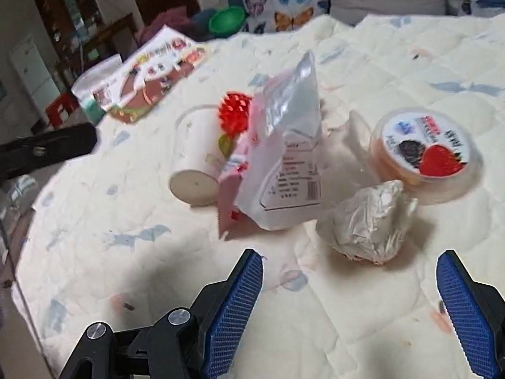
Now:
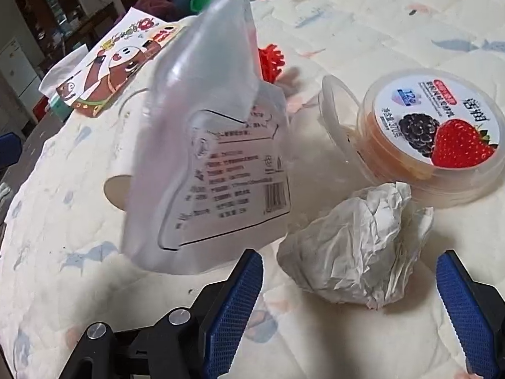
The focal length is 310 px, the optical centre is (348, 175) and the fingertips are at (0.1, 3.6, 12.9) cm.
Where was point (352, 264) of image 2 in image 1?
[366, 226]
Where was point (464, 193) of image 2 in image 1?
[442, 194]
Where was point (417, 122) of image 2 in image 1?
[410, 145]
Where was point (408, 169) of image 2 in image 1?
[404, 177]
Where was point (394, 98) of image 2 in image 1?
[396, 128]
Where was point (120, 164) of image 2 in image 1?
[187, 162]
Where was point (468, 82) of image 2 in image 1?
[451, 118]
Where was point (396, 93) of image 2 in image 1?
[398, 125]
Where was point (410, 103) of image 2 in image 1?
[407, 132]
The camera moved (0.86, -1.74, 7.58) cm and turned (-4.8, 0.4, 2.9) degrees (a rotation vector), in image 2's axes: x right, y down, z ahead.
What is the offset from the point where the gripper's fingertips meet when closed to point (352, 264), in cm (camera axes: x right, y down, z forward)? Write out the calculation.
Match in image 1: (366, 226)
Lens distortion: small
Without the rotation = (366, 226) rotated by (4.8, -0.4, -2.9) degrees = (366, 199)
Parallax in y = 199 − 264 = -65 px
Pixels from centre = 199 − 175 = 24 px
Depth = (focal length × move down − pixels from centre × move ahead) ÷ parallax = (310 × (-1.74) − 24 × 7.58) ÷ (-65) = (-539.4 − 181.92) ÷ (-65) = -721.32 ÷ (-65) = 11.1 cm
Right of the camera = (x − centre x) × depth ÷ focal length = (352 − 348) × 11.1 ÷ 310 = 0.1 cm
Down from the camera = (y − centre y) × depth ÷ focal length = (264 − 175) × 11.1 ÷ 310 = 3.2 cm
Offset = (right, down, depth) − fingertips = (0.1, 3.2, 11.1) − (0.1, 3.6, 12.9) = (0.0, -0.4, -1.8) cm
Is that point where the fingertips would close? yes
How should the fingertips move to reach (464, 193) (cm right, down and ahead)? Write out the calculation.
Match in image 1: (442, 194)
Lens distortion: small
Without the rotation = (442, 194) rotated by (4.8, -0.4, -2.9) degrees = (440, 163)
Parallax in y = 163 − 193 = -30 px
Pixels from centre = 163 − 175 = -12 px
Depth = (focal length × move down − pixels from centre × move ahead) ÷ parallax = (310 × (-1.74) − (-12) × 7.58) ÷ (-30) = (-539.4 − (-90.96)) ÷ (-30) = -448.44 ÷ (-30) = 14.9 cm
Right of the camera ≈ 5.9 cm
Down from the camera ≈ 0.9 cm
Offset = (right, down, depth) − fingertips = (5.9, 0.9, 14.9) − (0.1, 3.6, 12.9) = (5.8, -2.7, 2.0) cm
Is that point where the fingertips would close? no
